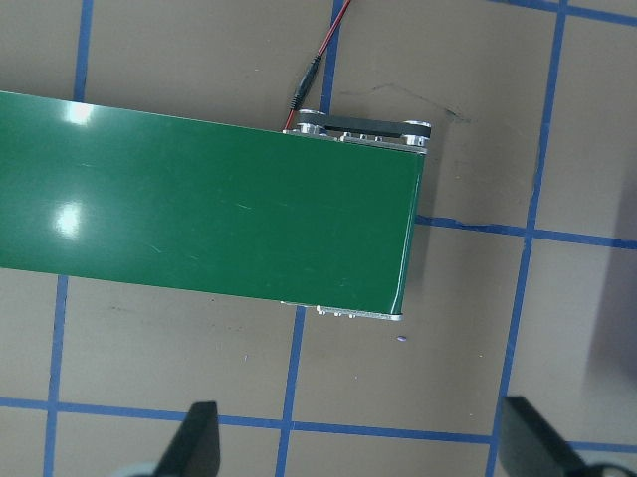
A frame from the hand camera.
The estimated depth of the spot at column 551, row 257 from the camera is 50.8 cm.
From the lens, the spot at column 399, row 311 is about 43.0 cm away.
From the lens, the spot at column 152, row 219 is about 40.2 cm away.
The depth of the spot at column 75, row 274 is 40.0 cm.
